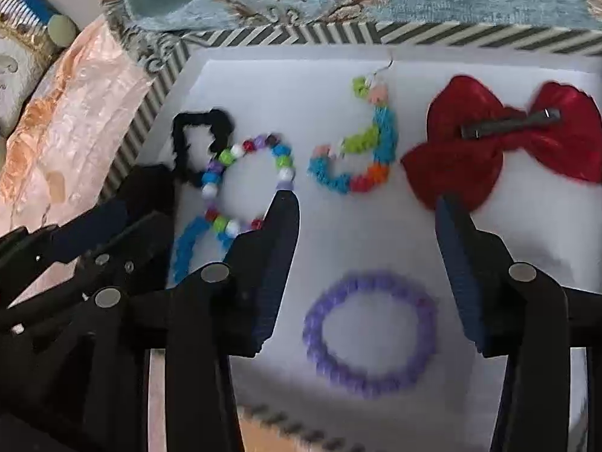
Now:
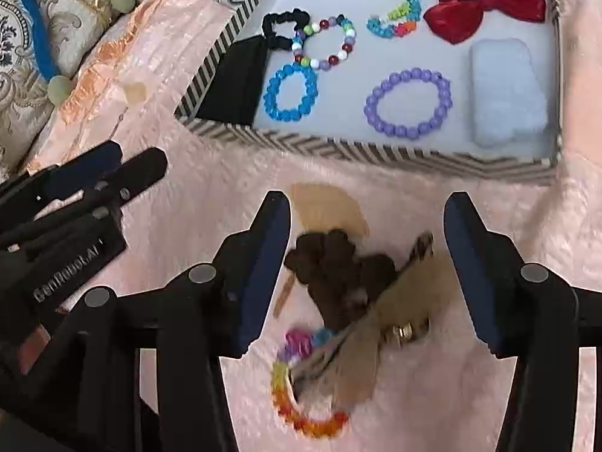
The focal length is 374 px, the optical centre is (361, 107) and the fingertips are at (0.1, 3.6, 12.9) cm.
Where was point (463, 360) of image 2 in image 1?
out of view
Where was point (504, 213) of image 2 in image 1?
out of view
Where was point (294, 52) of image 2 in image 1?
[205, 200]
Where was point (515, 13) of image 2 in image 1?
[555, 165]
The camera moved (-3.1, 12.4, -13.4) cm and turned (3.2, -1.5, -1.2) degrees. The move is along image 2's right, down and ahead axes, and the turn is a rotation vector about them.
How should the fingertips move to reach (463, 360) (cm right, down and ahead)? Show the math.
In image 1: out of view, so can't triangulate
Depth by eye ≈ 16.5 cm
Right of the camera ≈ 5.6 cm
Down from the camera ≈ 13.9 cm
From the fingertips = (right, down, depth) - fingertips = (5.6, 13.9, 16.5) - (0.1, 3.6, 12.9) = (5.5, 10.3, 3.6) cm
Would the fingertips close on that exact spot? no
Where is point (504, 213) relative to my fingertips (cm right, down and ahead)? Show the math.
In image 1: out of view, so can't triangulate
Depth by eye ≈ 21.5 cm
Right of the camera ≈ 9.0 cm
Down from the camera ≈ 6.7 cm
From the fingertips = (right, down, depth) - fingertips = (9.0, 6.7, 21.5) - (0.1, 3.6, 12.9) = (8.9, 3.1, 8.6) cm
Would the fingertips close on that exact spot? no
